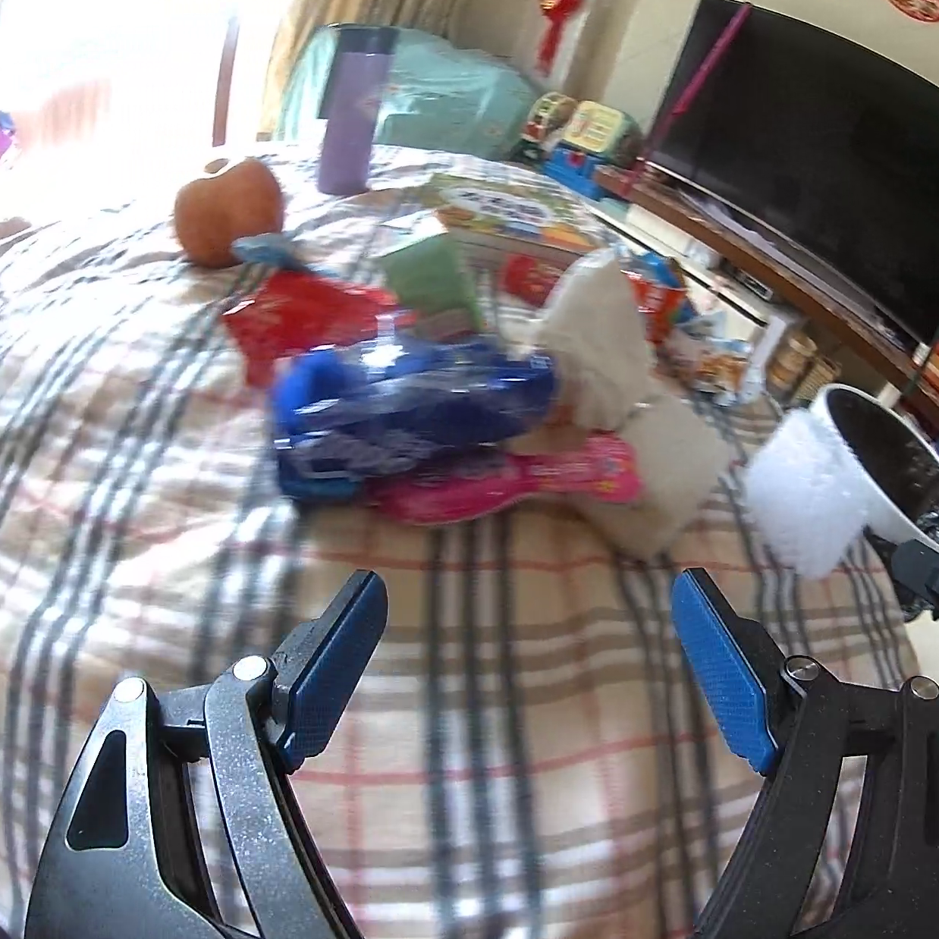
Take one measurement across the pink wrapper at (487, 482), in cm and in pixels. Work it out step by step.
Real size: about 10.3 cm
Edge pixels: (373, 496), (637, 465)
Size in the image = sqrt((637 - 373)^2 + (496 - 465)^2) = 266 px
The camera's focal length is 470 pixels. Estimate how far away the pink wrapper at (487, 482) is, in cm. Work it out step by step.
Distance = focal length * real size / size in the image = 470 * 10.3 / 266 = 18.2 cm
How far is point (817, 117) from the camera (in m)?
0.88
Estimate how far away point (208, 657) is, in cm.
11.5
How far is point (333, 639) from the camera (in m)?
0.08
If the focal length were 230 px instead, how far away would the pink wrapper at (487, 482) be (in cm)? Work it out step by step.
Distance = focal length * real size / size in the image = 230 * 10.3 / 266 = 8.9 cm
